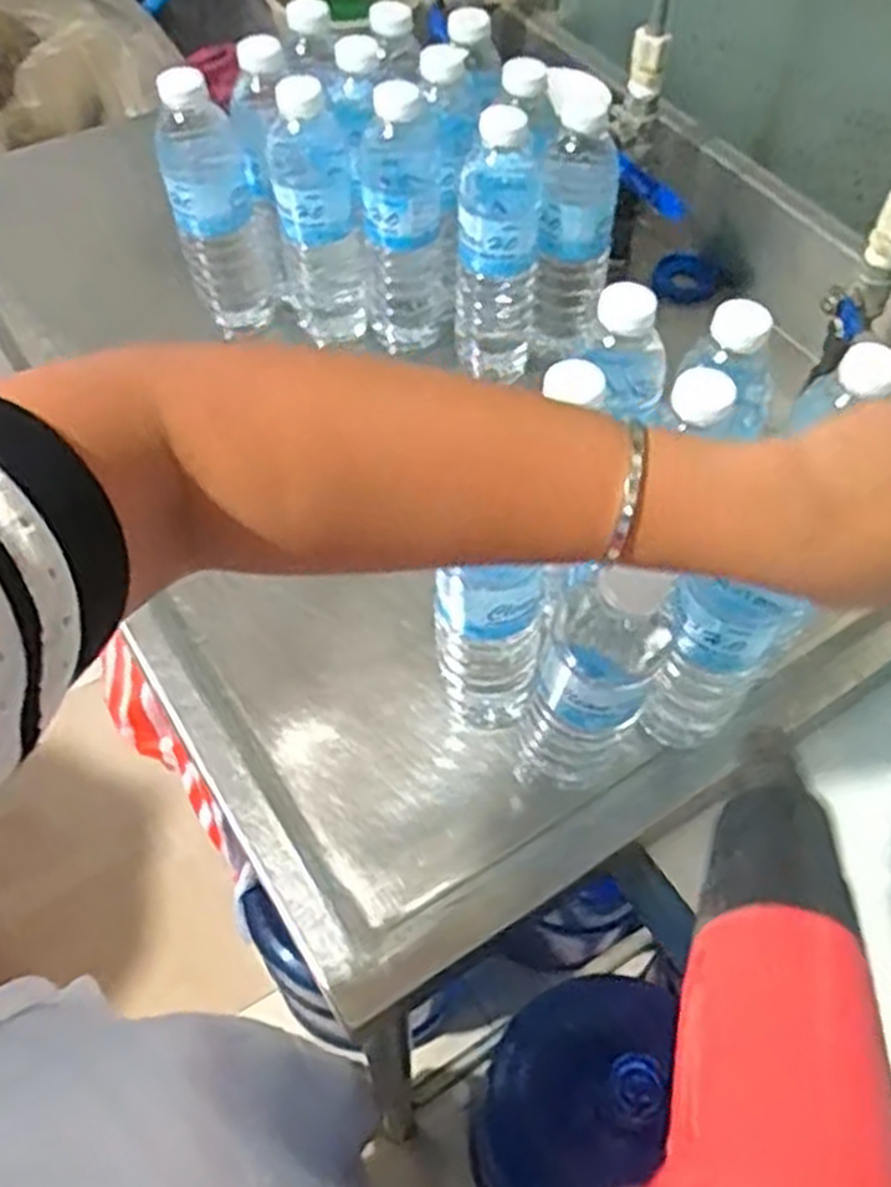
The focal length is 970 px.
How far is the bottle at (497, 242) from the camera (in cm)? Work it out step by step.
Opposite edges: (503, 105), (494, 382)
Real span ≈ 20.5 cm
Span in pixels = sqrt((503 - 494)^2 + (382 - 105)^2) = 277 px
Depth = focal length * real span / span in pixels = 970 * 20.5 / 277 = 71.8 cm
